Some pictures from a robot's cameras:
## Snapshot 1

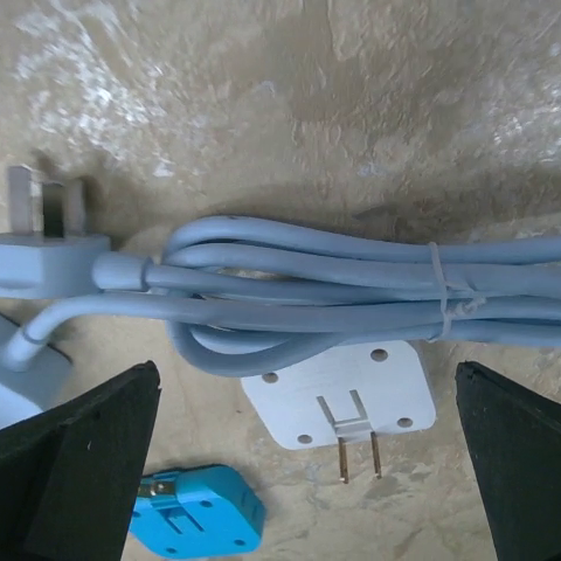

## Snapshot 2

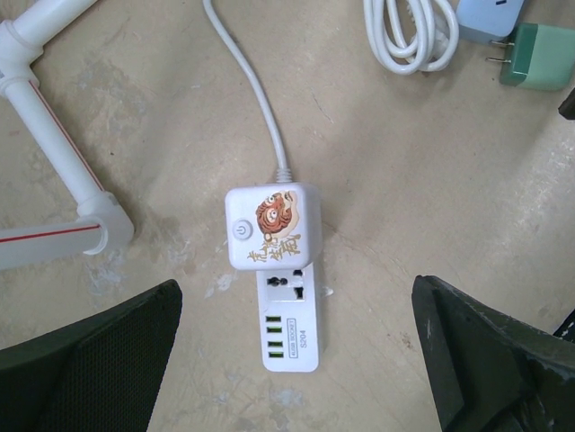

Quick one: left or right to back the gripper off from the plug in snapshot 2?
Left
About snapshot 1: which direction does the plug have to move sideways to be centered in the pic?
Right
